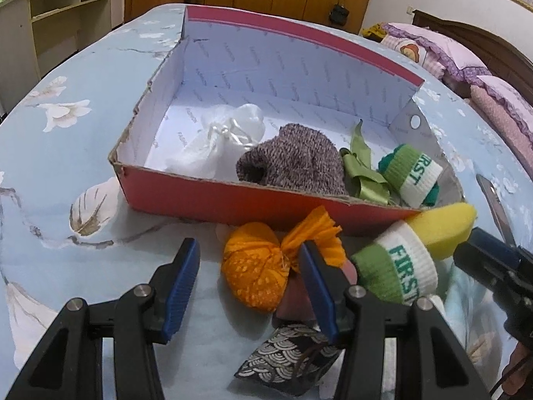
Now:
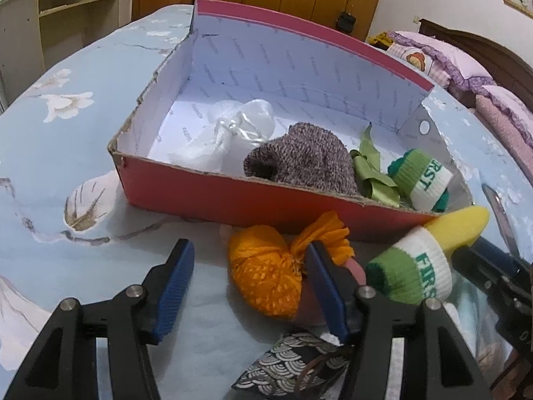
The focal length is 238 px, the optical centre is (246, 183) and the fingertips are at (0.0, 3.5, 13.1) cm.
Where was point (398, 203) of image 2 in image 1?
[386, 199]
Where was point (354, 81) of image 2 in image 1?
[343, 79]
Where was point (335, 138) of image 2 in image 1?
[324, 138]
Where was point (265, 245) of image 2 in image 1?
[254, 240]
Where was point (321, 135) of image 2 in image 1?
[310, 136]
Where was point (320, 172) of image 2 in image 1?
[309, 172]
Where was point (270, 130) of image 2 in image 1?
[260, 134]
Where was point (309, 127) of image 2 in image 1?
[299, 128]
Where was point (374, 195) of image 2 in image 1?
[363, 192]
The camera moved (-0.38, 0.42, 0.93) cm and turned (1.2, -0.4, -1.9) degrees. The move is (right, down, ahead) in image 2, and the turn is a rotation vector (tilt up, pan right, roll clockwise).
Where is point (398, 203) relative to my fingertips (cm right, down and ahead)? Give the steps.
In image 1: (386, 199)
Lens distortion: too large to triangulate
Estimated depth ~ 15.1 cm
Right of the camera ~ 11.3 cm
Down from the camera ~ 1.5 cm
Offset = (right, down, depth) - fingertips = (11.3, 1.5, 15.1) - (0.0, 3.5, 13.1) = (11.3, -2.0, 2.0) cm
Would closing now pinch that exact spot? no
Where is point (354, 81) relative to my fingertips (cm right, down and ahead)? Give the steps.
In image 1: (343, 79)
Lens distortion: too large to triangulate
Estimated depth ~ 22.4 cm
Right of the camera ~ 11.7 cm
Down from the camera ~ -11.1 cm
Offset = (right, down, depth) - fingertips = (11.7, -11.1, 22.4) - (0.0, 3.5, 13.1) = (11.7, -14.6, 9.3) cm
Would closing now pinch that exact spot? no
